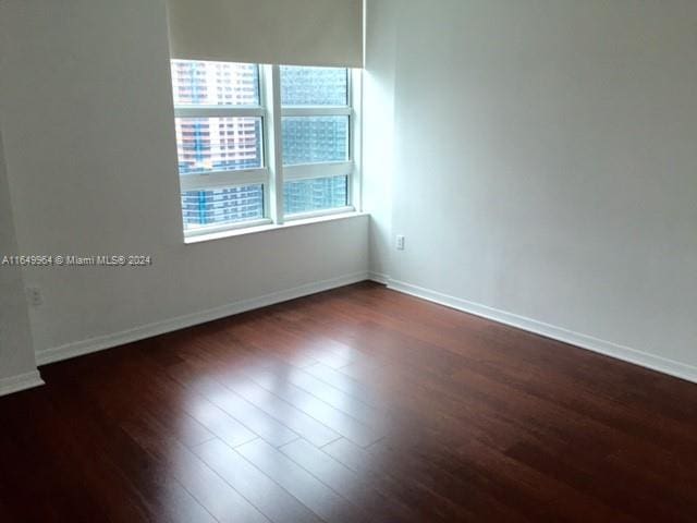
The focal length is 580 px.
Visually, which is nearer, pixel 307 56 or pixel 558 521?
pixel 558 521

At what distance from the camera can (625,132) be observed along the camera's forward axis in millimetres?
3223

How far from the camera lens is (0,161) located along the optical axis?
287 cm

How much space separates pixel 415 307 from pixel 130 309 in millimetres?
2027

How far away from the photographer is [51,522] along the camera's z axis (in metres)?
2.08

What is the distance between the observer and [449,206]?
4250 millimetres

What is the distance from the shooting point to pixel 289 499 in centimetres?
222

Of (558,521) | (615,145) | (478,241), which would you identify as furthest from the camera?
(478,241)

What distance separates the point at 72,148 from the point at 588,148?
298cm

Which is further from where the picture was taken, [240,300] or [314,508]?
[240,300]

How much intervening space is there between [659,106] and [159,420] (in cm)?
304

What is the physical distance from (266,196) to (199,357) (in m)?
1.46

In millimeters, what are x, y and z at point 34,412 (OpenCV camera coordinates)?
(-1554, 746, 2852)

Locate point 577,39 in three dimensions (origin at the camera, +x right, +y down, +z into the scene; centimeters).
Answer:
(133, -128, 333)

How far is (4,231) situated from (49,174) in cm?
43

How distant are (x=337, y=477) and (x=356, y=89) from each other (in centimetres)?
338

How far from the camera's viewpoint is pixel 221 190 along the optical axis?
4.16 meters

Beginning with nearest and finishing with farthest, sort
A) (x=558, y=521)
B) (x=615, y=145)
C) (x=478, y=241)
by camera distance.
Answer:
(x=558, y=521)
(x=615, y=145)
(x=478, y=241)

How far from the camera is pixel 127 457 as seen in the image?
2484 millimetres

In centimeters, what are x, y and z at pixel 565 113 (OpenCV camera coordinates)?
(131, -89, 347)

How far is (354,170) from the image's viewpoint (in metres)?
4.98

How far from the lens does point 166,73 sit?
11.6ft

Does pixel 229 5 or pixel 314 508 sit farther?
pixel 229 5
